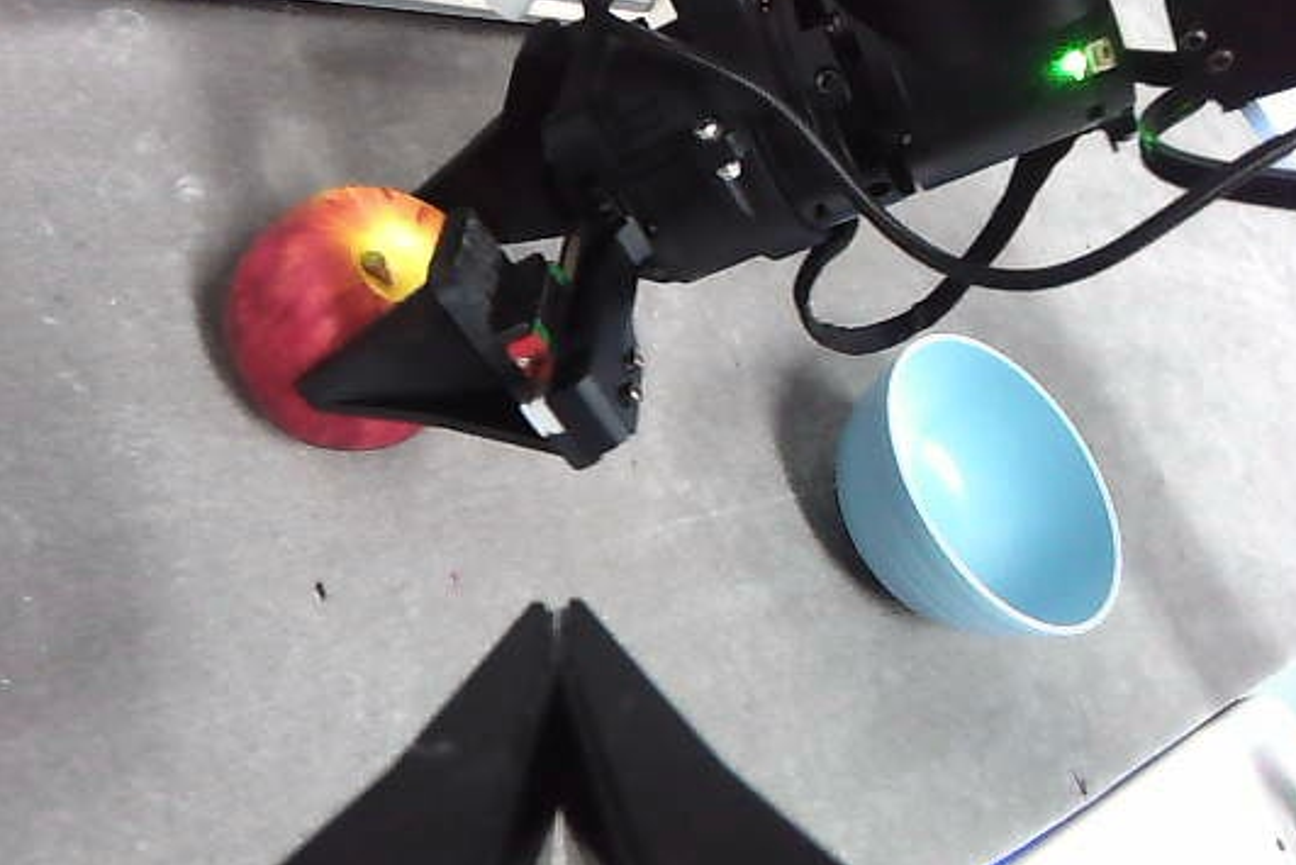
### Before I do anything, I need to know how wide the blue bowl at (975,508) is. Use inches. Digits only.
4.5

### When you look at this photo, can you tell me which of the two, the blue bowl at (975,508) or the apple at (354,247), is positioned farther away from the camera that took it?
blue bowl

